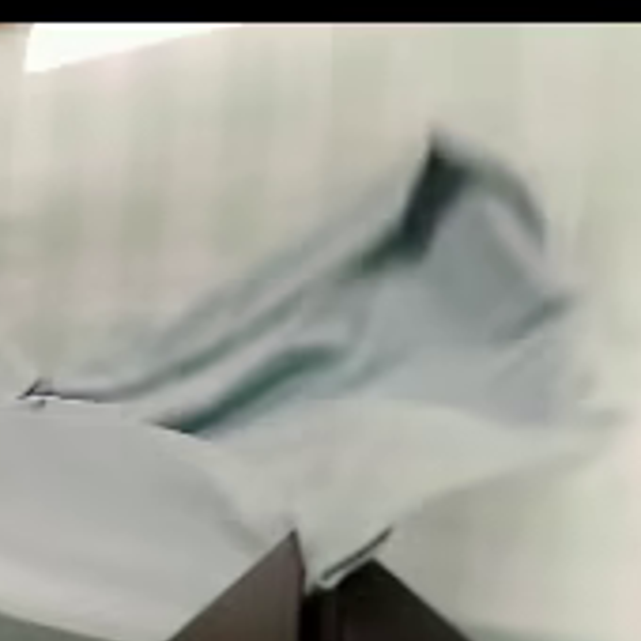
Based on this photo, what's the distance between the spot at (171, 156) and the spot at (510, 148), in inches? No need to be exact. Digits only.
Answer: 9
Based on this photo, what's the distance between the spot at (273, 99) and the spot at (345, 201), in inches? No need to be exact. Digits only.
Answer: 3
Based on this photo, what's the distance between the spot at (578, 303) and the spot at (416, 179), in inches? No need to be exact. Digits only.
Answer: 4
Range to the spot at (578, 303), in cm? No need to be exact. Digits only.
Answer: 44
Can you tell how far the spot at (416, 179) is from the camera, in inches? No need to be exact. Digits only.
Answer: 19
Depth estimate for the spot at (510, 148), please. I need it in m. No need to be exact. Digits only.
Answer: 0.46
